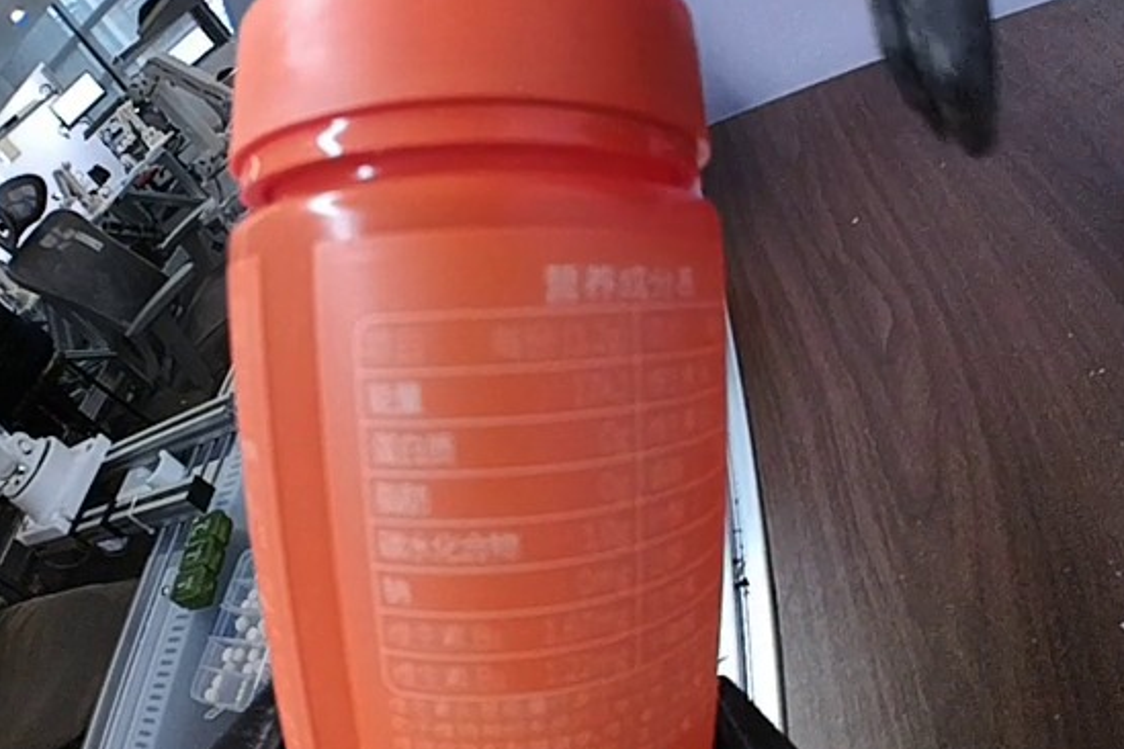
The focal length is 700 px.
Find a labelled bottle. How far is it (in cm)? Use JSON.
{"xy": [488, 395], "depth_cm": 4.9}
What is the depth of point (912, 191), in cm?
40.8
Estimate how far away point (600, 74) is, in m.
0.050
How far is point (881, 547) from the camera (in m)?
0.280
